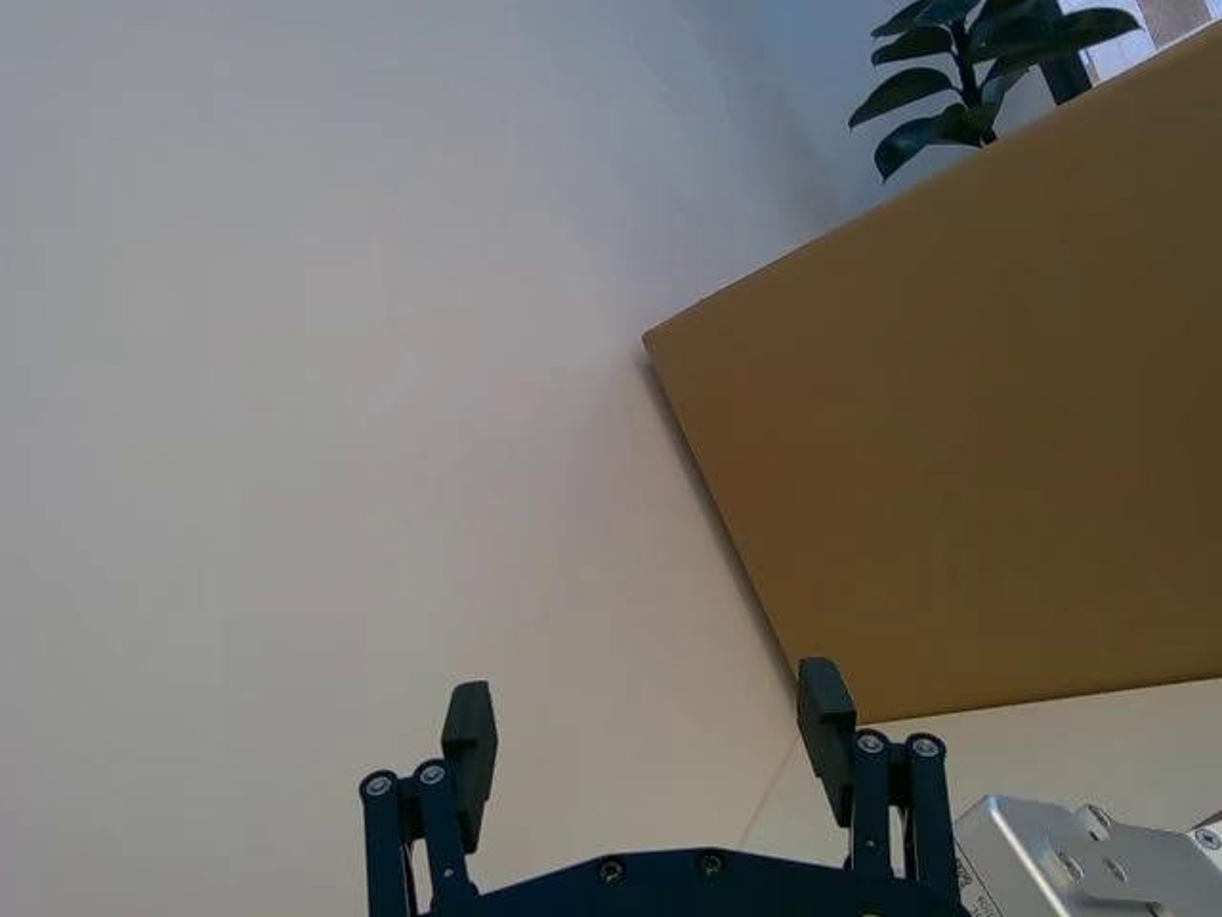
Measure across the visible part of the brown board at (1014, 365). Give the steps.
Physical span: about 51.9 cm
Edges: (928, 182), (1164, 683)
Apparent span = sqrt((1164 - 928)^2 + (683 - 182)^2) = 554 px
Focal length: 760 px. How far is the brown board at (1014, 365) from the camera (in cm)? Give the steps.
Depth = focal length * physical span / apparent span = 760 * 51.9 / 554 = 71.2 cm
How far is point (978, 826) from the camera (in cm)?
18.5
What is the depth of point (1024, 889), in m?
0.172
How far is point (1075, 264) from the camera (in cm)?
65.8
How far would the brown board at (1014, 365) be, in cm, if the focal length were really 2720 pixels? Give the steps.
Depth = focal length * physical span / apparent span = 2720 * 51.9 / 554 = 254.8 cm
